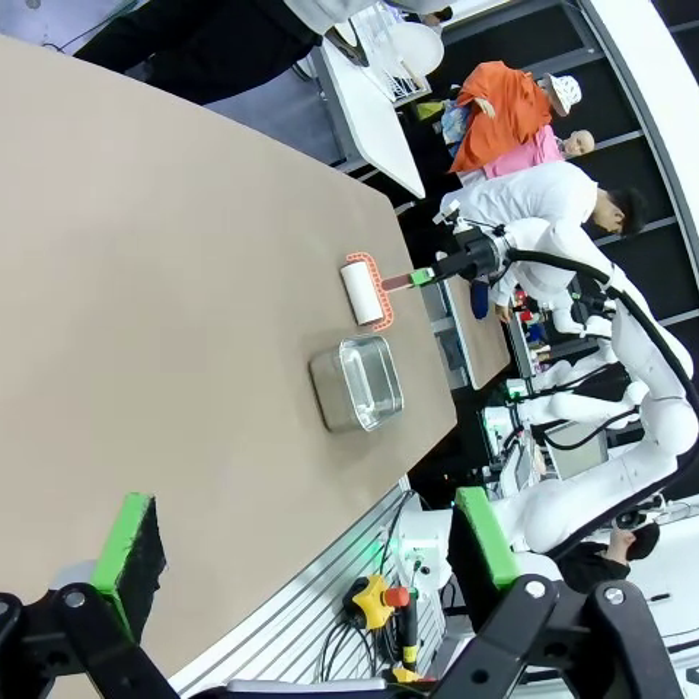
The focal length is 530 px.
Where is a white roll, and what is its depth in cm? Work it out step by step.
Position in the image: (356, 277)
Edges: (352, 264), (372, 322)
Size in pixels = √((372 − 352)² + (322 − 264)²) = 61 px
True size ≈ 10.2 cm
Depth = focal length × true size ÷ size in pixels = 530 × 10.2 ÷ 61 = 88.6 cm
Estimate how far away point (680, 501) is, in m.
3.806
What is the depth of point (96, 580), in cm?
10.5
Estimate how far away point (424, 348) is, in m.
1.178
